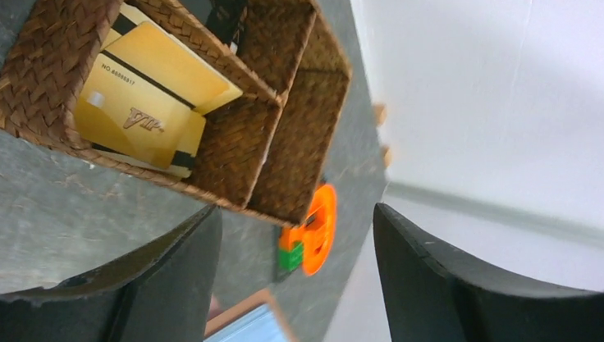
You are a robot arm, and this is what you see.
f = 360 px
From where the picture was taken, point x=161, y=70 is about 0.244 meters away.
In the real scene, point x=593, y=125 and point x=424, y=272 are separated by 0.645 meters, point to point.
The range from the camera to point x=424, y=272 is 0.087 meters.
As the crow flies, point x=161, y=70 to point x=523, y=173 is 0.717 meters.
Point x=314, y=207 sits 0.508 meters from the camera.
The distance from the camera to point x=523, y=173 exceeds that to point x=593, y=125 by 0.151 meters.
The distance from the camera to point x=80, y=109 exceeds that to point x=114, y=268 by 0.130 meters.
